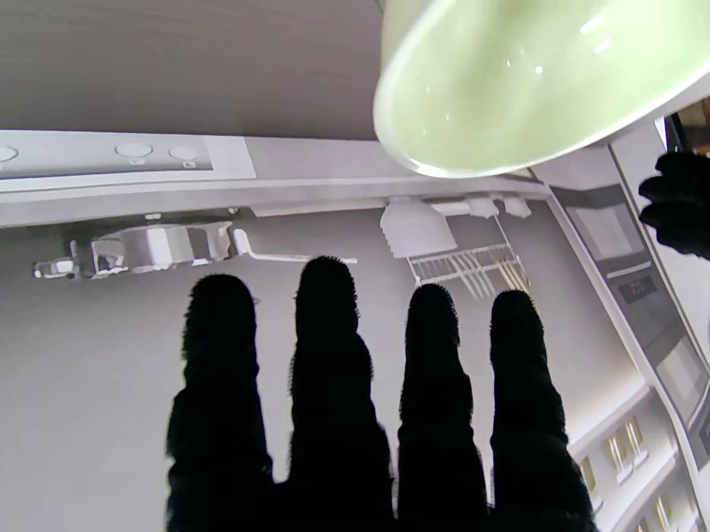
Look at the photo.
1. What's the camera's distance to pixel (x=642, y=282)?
Somewhere near 29.7 in.
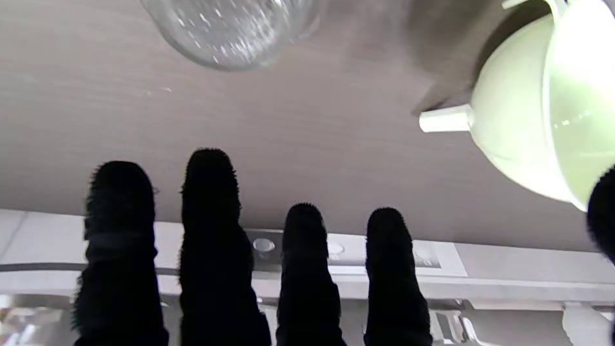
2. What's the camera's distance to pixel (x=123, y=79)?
Somewhere near 9.4 in.
